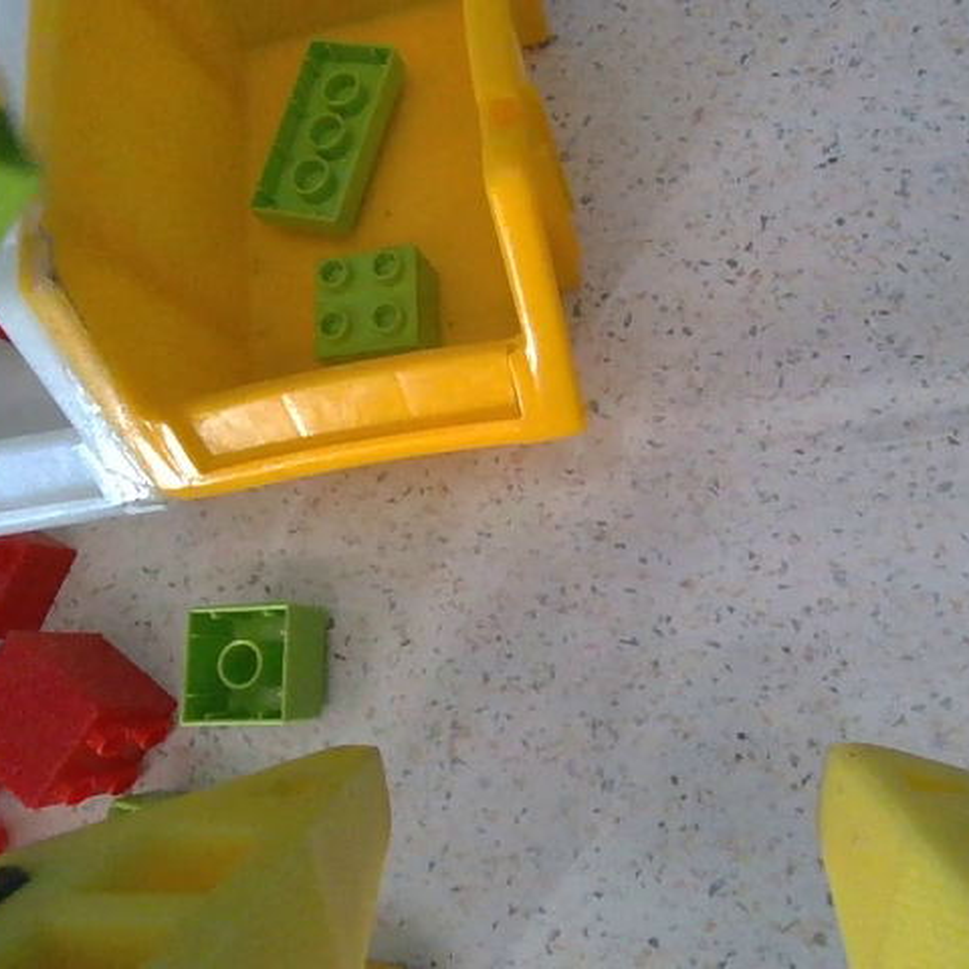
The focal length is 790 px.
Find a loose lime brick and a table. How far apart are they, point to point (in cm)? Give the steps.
Loose lime brick: pixel (255, 663), depth ≈ 22.2 cm
Table: pixel (911, 404), depth ≈ 21.6 cm
Offset in the image plane ≈ 19.6 cm
Depth offset = 22.2 - 21.6 = 0.6 cm
Distance = √(offset in the image plane² + depth offset²) = √(19.6² + 0.6²) = 19.6 cm
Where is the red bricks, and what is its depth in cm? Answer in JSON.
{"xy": [53, 711], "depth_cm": 21.0}
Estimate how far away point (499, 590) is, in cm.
22.7
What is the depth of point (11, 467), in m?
0.22
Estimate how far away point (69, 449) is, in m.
0.21
